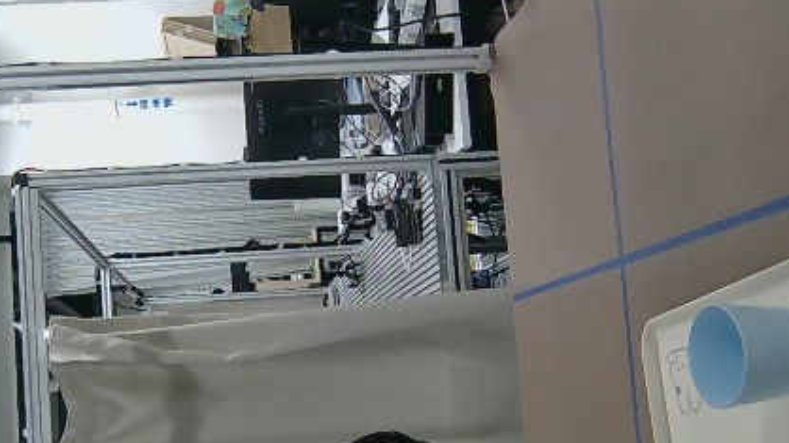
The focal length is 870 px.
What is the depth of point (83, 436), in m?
1.871
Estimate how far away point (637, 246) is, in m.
0.930
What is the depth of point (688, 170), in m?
0.819
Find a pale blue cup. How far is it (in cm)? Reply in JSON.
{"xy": [754, 355], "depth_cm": 60.2}
